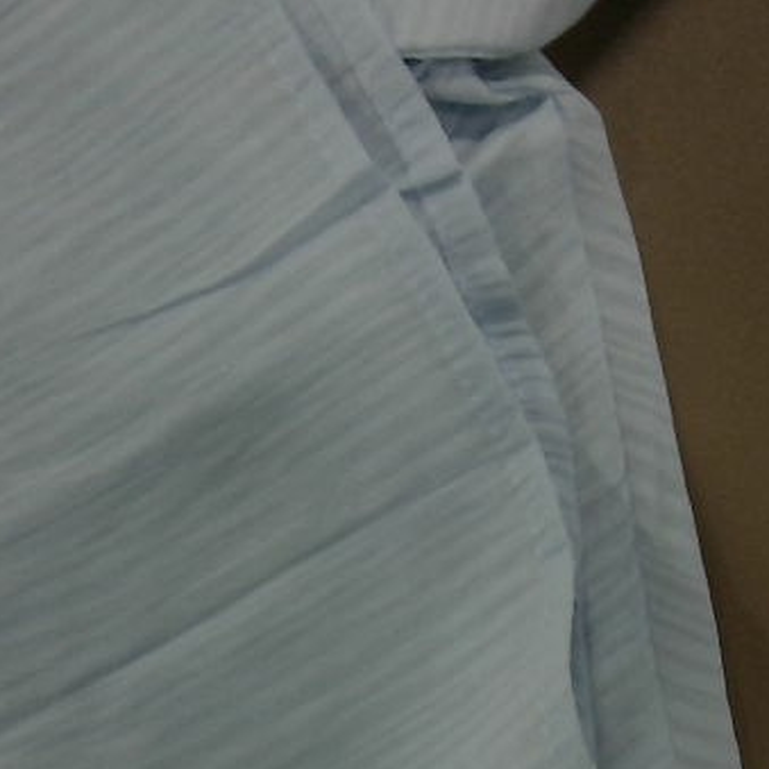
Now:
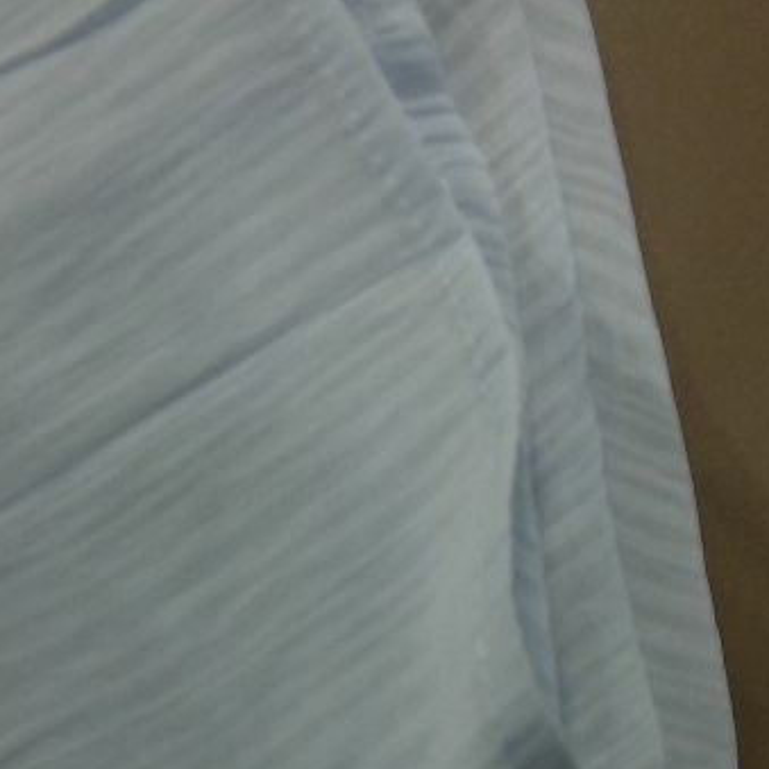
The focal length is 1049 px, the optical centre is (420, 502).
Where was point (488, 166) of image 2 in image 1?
[554, 378]
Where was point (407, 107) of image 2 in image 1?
[491, 335]
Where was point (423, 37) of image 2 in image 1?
[504, 281]
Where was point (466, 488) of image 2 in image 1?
[531, 636]
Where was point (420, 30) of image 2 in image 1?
[503, 276]
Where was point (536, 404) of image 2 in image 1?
[587, 570]
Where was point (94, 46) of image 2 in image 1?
[247, 283]
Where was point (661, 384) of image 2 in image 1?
[687, 554]
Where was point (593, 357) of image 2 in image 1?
[633, 532]
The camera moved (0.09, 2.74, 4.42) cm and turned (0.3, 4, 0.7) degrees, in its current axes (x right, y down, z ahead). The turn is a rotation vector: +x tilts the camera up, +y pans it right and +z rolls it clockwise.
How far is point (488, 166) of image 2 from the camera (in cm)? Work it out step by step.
In image 1: (554, 378)
Lens distortion: small
Corrected for the turn = (554, 378) rotated by (-0.3, -4, -0.7) degrees = (479, 383)
Shift in y = 383 - 166 = 217 px
Pixels from centre = 383 - 502 = -119 px
Depth = (focal length * move down - pixels from centre * move ahead) / shift = (1049 * 2.74 - (-119) * 4.42) / 217 = (2874.26 - (-525.98)) / 217 = 3400.24 / 217 = 15.7 cm
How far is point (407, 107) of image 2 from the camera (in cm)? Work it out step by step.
In image 1: (491, 335)
Lens distortion: small
Corrected for the turn = (491, 335) rotated by (-0.3, -4, -0.7) degrees = (416, 341)
Shift in y = 341 - 107 = 234 px
Pixels from centre = 341 - 502 = -161 px
Depth = (focal length * move down - pixels from centre * move ahead) / shift = (1049 * 2.74 - (-161) * 4.42) / 234 = (2874.26 - (-711.62)) / 234 = 3585.88 / 234 = 15.3 cm
